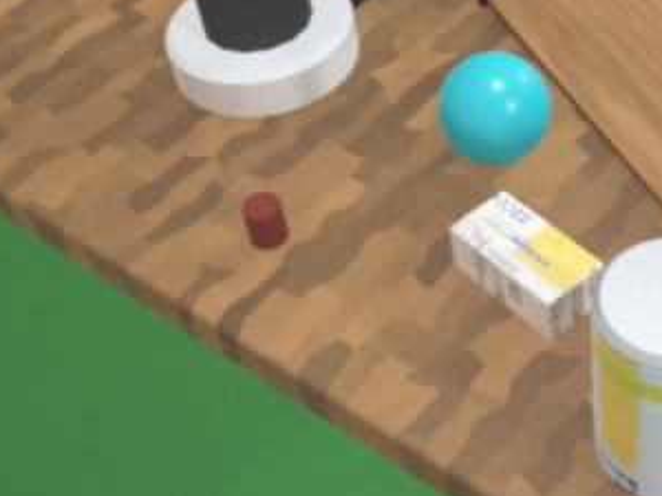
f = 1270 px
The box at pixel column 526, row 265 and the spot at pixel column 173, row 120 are 11.1 inches apart.
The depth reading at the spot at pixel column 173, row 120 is 32.6 inches.
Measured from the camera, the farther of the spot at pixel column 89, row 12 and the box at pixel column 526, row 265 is the spot at pixel column 89, row 12.
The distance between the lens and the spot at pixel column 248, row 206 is 28.5 inches.
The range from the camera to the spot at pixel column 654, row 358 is 19.8 inches.
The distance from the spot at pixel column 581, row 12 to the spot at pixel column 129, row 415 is 46.4 inches.
